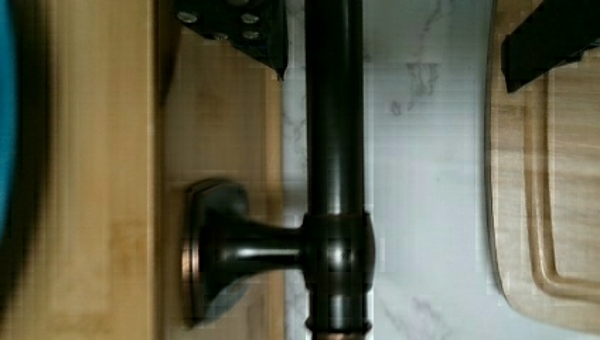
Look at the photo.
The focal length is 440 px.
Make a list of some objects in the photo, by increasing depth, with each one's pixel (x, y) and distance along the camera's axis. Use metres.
blue round object: [7, 47], 0.115 m
dark bronze metal rail: [333, 247], 0.150 m
wooden cutting board: [544, 138], 0.203 m

